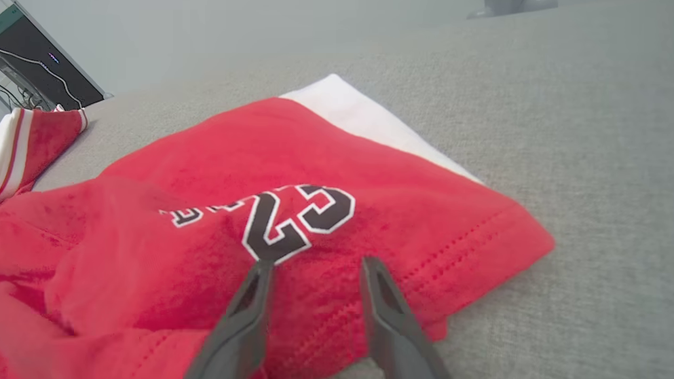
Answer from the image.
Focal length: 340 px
[request] The point at column 301, row 60 nearer to the lens than the point at column 537, row 276?
[reply] no
[request] Where along the depth axis is the point at column 328, row 250, counting from the camera, in centimetres? Leave out the unit.
[reply] 10.4
[request] Is the point at column 30, row 38 at less than 51 centimeters from the camera?
[reply] no
[request] Distance from camera: which is greater, the point at column 484, row 75 or the point at column 466, row 9?
[reply] point at column 466, row 9
[request] what depth is the point at column 354, row 377 at
(Unit: centimetres) Leave out the unit.
[reply] 10.4
[request] Roughly how far is the point at column 484, row 75 from the point at column 328, row 250 in the actual scene, in centimetres? Leave out the unit.
[reply] 14.2
[request] Calculate the distance from the point at column 466, row 9 to the point at column 537, row 276. (Unit: centimetres) Leave out the unit.
[reply] 48.0
